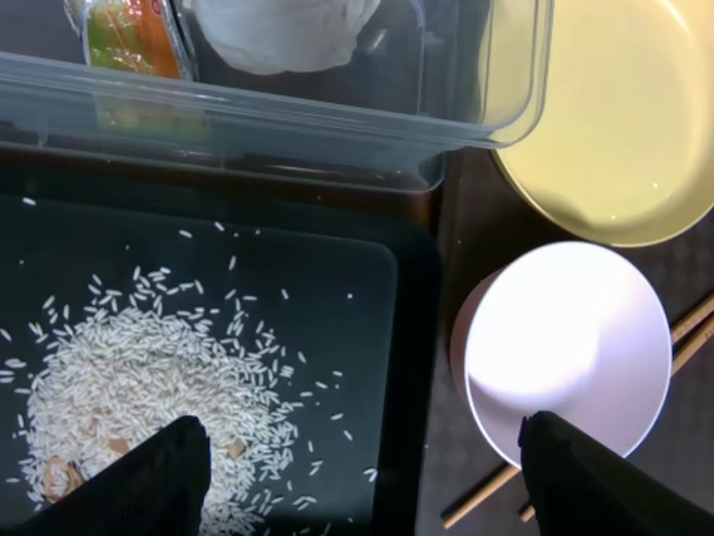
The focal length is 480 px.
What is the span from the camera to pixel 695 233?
31.7cm

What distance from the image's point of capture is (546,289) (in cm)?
27.6

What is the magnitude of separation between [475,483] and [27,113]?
299 mm

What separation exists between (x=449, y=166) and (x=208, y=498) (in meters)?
0.22

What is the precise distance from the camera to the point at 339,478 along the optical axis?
26.1 centimetres

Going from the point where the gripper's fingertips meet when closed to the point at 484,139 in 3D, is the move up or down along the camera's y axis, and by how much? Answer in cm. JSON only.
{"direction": "up", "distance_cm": 8.0}

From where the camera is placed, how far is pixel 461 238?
10.89 inches

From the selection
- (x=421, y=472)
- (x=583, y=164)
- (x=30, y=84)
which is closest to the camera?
(x=30, y=84)

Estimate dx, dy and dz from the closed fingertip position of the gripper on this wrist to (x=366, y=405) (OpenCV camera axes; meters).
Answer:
(0.005, 0.042, 0.170)

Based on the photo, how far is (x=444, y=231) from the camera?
0.900 feet

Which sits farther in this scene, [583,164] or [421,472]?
[583,164]

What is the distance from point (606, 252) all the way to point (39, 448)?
0.961 feet

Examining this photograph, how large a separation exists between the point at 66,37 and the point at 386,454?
0.27 meters

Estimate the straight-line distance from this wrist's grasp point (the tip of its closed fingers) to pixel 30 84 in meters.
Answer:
0.14

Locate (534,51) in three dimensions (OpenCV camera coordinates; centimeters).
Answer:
(6.8, -8.3, 18.3)

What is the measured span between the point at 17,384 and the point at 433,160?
0.24 metres

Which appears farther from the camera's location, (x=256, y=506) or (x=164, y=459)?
(x=256, y=506)

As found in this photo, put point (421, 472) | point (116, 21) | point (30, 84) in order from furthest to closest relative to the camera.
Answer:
point (421, 472)
point (116, 21)
point (30, 84)

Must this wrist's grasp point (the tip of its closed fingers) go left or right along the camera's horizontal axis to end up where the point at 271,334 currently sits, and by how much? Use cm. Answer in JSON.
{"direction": "left", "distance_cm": 4.5}

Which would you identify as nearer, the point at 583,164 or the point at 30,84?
the point at 30,84

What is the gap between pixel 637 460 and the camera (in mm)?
305

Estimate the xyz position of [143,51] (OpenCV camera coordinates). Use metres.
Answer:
(-0.096, -0.097, 0.216)

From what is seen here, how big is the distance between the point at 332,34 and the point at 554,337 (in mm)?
207

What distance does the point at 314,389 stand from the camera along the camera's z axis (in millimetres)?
258

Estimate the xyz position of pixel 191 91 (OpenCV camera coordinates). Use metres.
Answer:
(-0.052, -0.055, 0.150)

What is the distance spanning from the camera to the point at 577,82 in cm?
29.6

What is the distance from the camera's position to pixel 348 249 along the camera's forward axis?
263 mm
